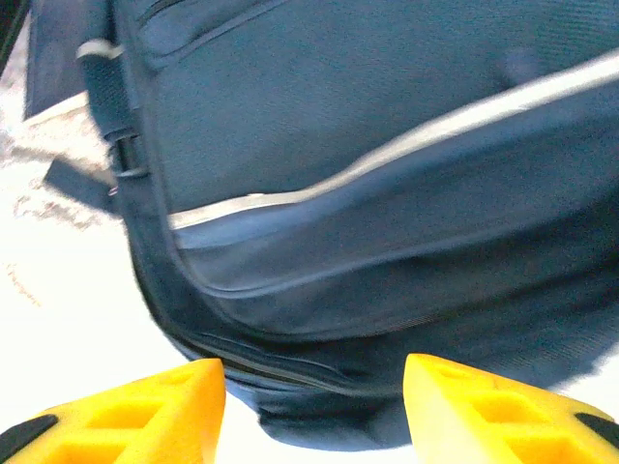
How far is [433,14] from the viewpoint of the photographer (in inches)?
7.37

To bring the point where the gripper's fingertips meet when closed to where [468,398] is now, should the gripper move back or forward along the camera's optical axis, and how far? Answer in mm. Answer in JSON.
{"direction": "back", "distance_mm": 24}

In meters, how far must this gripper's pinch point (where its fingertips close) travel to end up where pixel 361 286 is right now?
0.09

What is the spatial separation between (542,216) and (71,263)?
1.147ft

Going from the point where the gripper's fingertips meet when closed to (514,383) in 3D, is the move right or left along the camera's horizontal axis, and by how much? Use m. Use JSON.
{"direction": "right", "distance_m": 0.039}

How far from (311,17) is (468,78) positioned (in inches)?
3.78

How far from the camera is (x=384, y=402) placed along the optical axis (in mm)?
175

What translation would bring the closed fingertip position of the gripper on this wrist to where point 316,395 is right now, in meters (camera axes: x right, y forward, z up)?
(0.002, 0.091, -0.045)

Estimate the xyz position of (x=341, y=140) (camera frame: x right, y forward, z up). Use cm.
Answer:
(1.6, 19.7, 4.8)

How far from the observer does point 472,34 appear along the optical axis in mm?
180

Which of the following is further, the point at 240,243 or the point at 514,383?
the point at 240,243

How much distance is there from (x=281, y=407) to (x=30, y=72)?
41.6cm

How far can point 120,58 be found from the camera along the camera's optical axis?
29.0 cm

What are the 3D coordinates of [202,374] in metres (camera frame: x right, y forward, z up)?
(-0.023, 0.081, -0.030)

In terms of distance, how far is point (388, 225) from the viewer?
0.575 feet

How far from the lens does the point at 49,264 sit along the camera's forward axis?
33.4cm

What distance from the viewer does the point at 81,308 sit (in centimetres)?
31.2

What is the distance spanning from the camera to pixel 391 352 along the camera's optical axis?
0.18m

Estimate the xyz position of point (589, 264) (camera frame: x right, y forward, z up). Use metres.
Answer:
(0.111, 0.149, -0.013)

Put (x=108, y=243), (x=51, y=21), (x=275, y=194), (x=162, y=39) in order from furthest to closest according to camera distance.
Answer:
(x=51, y=21), (x=108, y=243), (x=162, y=39), (x=275, y=194)

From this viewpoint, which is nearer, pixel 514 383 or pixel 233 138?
pixel 514 383

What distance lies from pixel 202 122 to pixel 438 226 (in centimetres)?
14.9

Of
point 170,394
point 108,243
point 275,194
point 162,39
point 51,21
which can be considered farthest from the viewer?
point 51,21

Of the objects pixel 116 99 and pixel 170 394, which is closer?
pixel 170 394

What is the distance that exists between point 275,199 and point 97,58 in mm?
213

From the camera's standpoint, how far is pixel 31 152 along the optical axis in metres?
0.37

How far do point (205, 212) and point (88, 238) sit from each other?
17.5cm
